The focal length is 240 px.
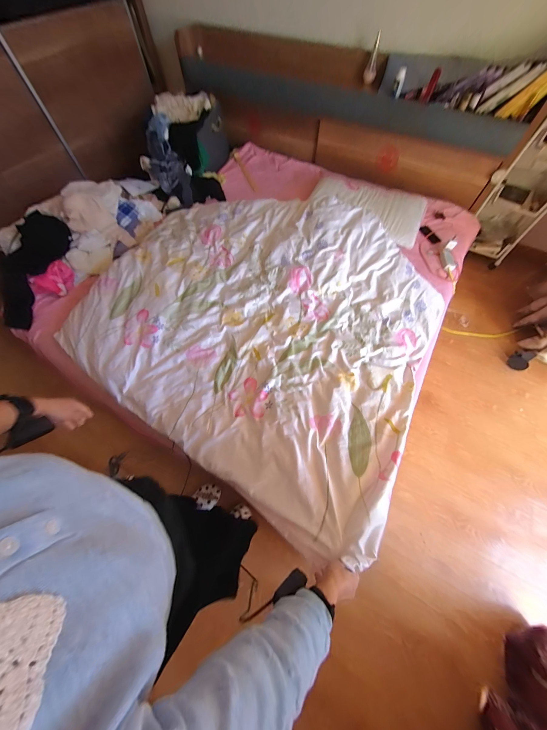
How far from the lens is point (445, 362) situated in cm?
152.8

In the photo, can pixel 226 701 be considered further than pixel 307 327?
No

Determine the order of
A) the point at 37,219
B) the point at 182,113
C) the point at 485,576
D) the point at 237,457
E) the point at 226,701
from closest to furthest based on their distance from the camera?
the point at 226,701, the point at 237,457, the point at 485,576, the point at 37,219, the point at 182,113

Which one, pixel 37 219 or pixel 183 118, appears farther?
pixel 183 118

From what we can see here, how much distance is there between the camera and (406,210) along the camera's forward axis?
1.51 metres

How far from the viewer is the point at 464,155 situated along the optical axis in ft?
5.02

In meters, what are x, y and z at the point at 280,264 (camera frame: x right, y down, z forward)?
(0.035, -0.514, 1.227)

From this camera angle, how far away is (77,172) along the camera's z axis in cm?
178.7

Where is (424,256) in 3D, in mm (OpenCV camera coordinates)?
(904, -650, 1444)

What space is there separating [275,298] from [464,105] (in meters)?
1.59

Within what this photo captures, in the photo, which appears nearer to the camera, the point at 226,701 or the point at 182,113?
the point at 226,701

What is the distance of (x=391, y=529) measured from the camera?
3.714 feet

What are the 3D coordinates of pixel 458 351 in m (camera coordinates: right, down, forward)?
(1.202, -0.086, 1.562)

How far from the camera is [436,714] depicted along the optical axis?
0.81 meters

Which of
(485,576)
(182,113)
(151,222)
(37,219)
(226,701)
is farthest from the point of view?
(182,113)

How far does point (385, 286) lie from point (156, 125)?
1.84m

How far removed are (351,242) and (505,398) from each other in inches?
50.43

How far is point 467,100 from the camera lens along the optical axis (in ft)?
4.46

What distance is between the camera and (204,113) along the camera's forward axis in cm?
167.1

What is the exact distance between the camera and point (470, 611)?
39.16 inches

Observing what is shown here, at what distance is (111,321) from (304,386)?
36.38 inches

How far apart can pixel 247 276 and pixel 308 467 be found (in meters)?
0.94

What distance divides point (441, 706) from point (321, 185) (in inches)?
103.39
